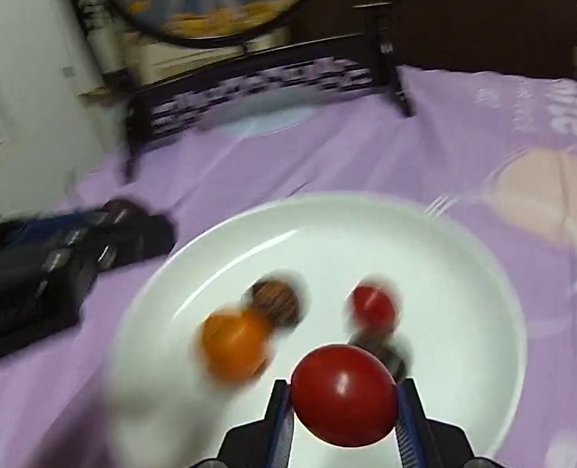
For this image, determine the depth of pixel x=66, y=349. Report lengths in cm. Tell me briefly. Roughly 31.1 cm from the viewpoint.
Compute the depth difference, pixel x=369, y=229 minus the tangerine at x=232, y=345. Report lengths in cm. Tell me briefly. 7.3 cm farther.
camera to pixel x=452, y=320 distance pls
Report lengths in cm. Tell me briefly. 23.9 cm or so.
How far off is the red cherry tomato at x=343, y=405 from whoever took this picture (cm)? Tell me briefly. The camera is 10.2 cm from the red cherry tomato at x=343, y=405.
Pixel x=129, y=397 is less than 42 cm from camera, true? Yes.
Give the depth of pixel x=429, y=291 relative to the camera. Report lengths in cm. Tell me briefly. Pixel x=429, y=291 sits about 26.1 cm away.
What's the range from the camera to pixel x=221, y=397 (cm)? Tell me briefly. I'd estimate 24.1 cm.
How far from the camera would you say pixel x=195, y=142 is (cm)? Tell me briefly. Looks like 54.2 cm.
